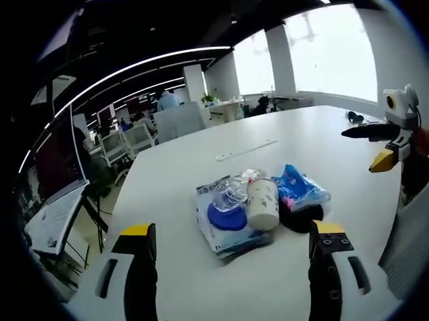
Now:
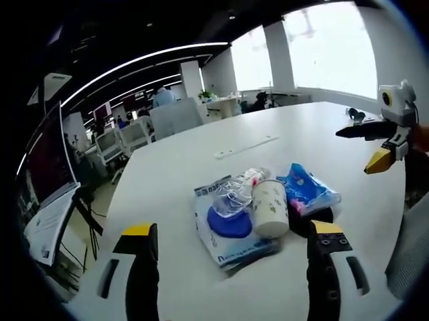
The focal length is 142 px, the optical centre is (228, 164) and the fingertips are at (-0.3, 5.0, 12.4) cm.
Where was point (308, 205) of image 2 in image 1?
[298, 201]
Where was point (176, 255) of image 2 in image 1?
[178, 246]
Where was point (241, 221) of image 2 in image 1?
[237, 215]
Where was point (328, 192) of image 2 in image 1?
[317, 190]
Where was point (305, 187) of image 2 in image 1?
[297, 186]
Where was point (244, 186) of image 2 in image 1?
[241, 185]
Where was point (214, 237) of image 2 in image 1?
[212, 230]
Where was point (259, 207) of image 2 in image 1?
[252, 202]
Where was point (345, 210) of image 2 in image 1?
[335, 207]
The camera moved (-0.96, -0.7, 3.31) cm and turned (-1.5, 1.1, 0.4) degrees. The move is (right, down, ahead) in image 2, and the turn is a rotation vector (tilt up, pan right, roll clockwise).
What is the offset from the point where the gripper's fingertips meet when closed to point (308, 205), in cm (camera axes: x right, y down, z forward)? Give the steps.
Same point in image 1: (298, 201)
Lens distortion: too large to triangulate
Estimated depth: about 20.3 cm
Right of the camera: about 13.5 cm
Down from the camera: about 6.8 cm
Offset = (right, down, depth) - fingertips = (13.5, 6.8, 20.3) - (-0.3, 5.0, 12.4) = (13.8, 1.8, 7.9) cm
Between the fingers? no
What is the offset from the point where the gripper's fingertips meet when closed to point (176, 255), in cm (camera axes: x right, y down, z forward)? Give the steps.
Same point in image 1: (178, 246)
Lens distortion: too large to triangulate
Estimated depth: about 20.9 cm
Right of the camera: about -9.4 cm
Down from the camera: about 16.6 cm
Offset = (right, down, depth) - fingertips = (-9.4, 16.6, 20.9) - (-0.3, 5.0, 12.4) = (-9.1, 11.6, 8.5) cm
Between the fingers? no
